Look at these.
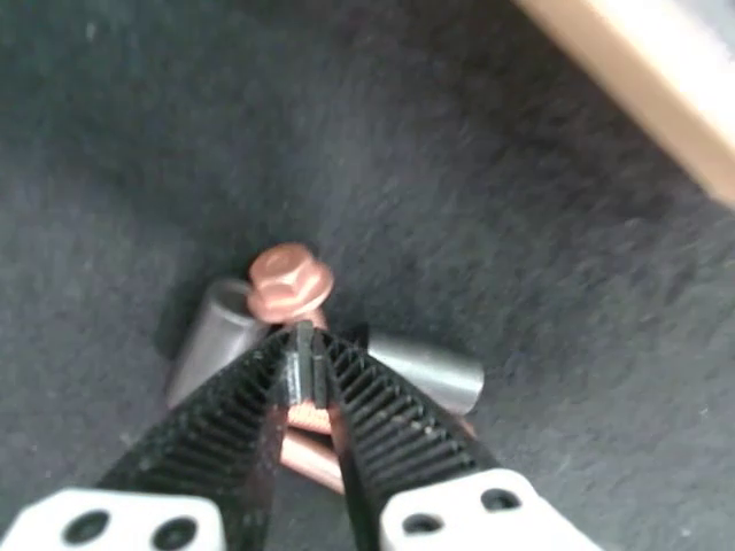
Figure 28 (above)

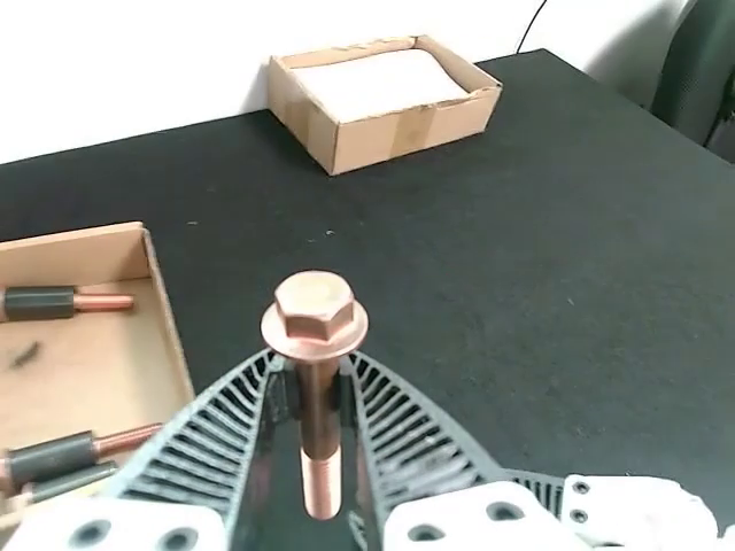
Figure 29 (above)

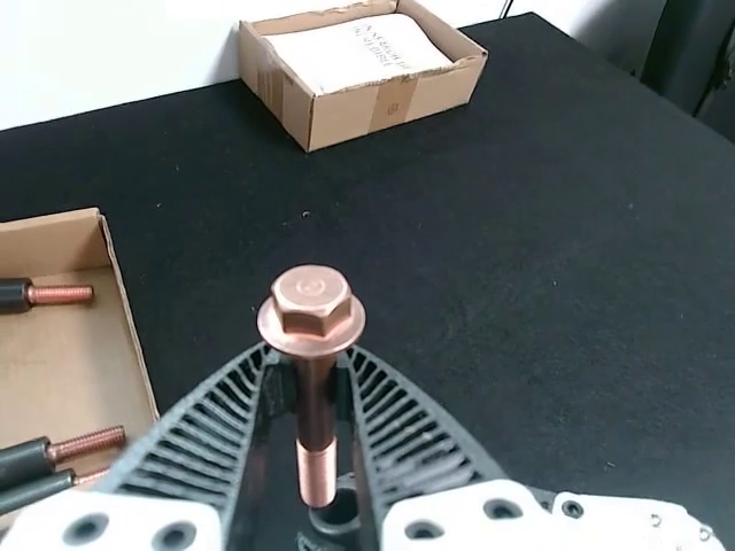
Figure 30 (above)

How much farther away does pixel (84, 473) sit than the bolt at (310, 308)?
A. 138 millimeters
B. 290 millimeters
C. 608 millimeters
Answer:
A
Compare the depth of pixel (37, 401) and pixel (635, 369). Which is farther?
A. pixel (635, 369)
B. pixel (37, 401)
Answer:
A
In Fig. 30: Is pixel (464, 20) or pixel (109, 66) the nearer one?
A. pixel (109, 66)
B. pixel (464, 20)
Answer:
A
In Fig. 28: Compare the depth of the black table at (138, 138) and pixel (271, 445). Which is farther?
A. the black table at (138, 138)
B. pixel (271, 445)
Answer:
A
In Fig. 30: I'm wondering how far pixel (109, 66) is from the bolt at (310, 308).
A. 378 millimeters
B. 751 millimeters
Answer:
A
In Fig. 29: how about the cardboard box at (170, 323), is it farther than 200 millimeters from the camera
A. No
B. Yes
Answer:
B
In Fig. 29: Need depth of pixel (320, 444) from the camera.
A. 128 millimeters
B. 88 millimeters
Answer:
A
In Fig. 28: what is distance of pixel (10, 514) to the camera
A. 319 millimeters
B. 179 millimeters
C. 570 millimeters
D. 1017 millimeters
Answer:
B
